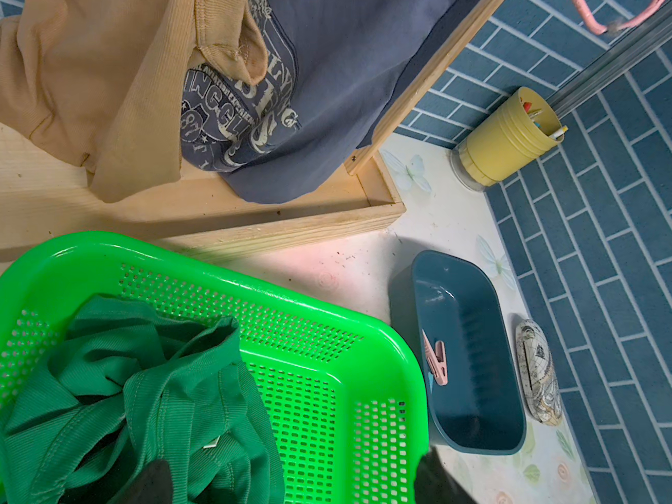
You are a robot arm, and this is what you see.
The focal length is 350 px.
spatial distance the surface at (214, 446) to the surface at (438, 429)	24 cm
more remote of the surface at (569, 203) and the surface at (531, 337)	the surface at (569, 203)
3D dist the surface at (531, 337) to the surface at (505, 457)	19 cm
